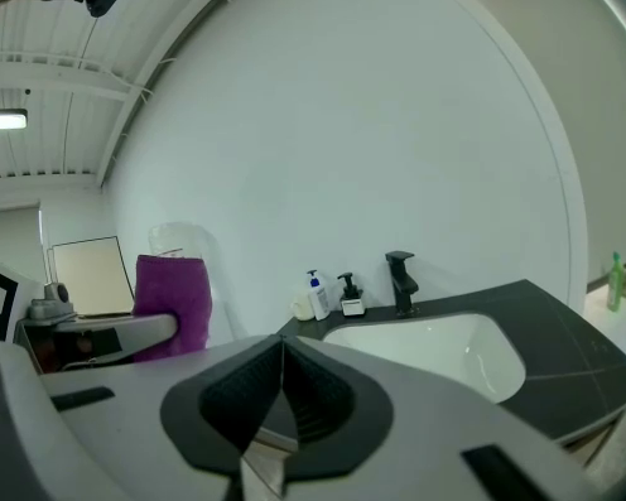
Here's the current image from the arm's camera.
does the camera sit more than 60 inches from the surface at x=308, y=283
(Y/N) N
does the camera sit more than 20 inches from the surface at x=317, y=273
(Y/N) Y
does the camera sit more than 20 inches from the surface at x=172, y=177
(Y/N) Y
